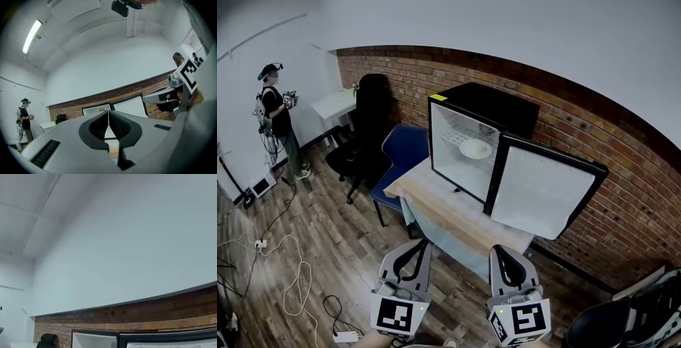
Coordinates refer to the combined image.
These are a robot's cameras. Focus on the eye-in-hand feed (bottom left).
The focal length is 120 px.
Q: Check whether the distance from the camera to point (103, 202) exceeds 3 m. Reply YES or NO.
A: NO
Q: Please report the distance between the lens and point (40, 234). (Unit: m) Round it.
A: approximately 2.38 m
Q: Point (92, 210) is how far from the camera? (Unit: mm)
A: approximately 1553 mm
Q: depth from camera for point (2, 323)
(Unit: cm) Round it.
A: approximately 175 cm
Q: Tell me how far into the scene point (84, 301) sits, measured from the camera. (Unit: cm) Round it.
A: approximately 112 cm
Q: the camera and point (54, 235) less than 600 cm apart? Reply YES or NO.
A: YES
